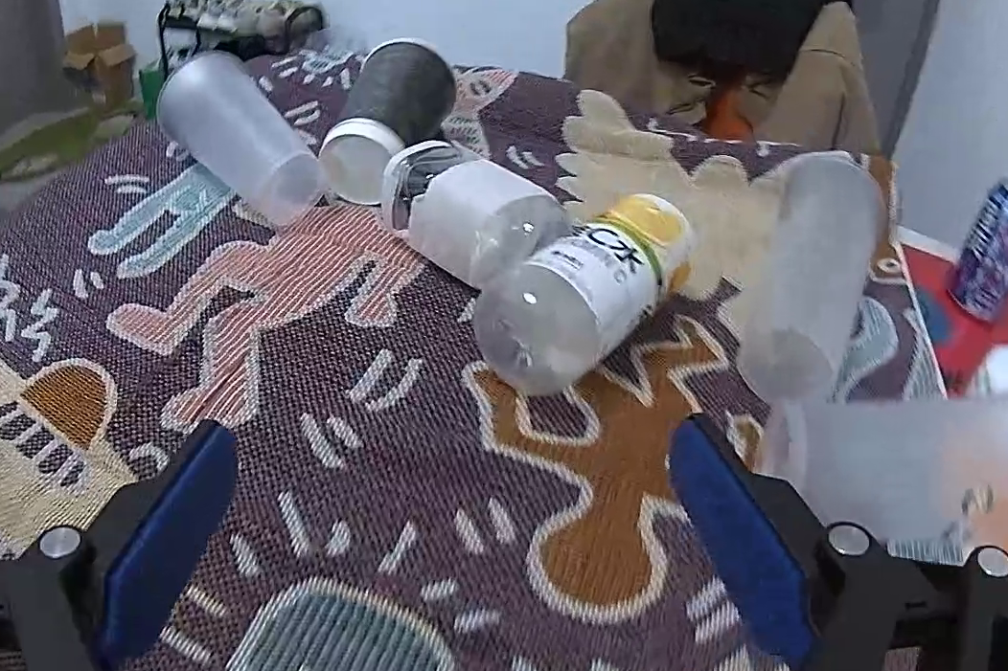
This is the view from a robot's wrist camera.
I'd like to know the width of the white-labelled bottle near (555,315).
A. 1.1 inches B. 0.3 inches C. 2.3 inches D. 0.6 inches
=> C.
Find the distance between the frosted cup near (214,111) and the white-labelled bottle near (555,315).
A. 11.4 inches B. 8.2 inches
=> A.
